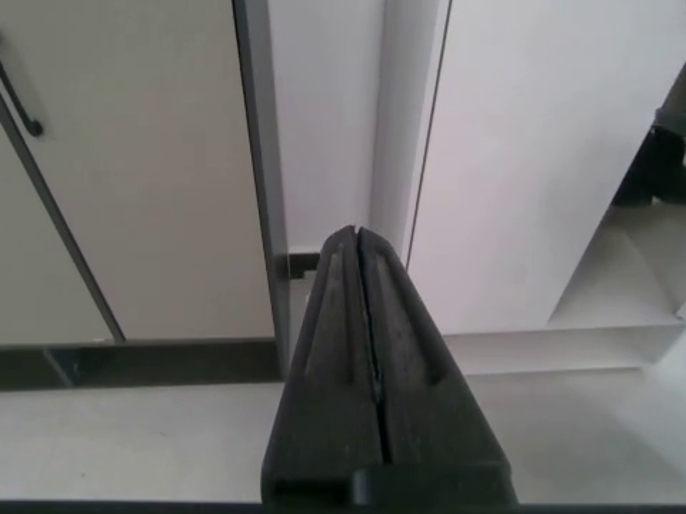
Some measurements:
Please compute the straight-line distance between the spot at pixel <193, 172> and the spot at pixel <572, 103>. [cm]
37.8 centimetres
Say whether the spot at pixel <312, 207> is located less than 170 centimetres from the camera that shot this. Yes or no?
yes
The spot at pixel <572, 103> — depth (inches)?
18.0 inches
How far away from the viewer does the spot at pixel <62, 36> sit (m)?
0.381 metres
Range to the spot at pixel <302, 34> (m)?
0.624 metres
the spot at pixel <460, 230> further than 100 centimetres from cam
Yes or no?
no
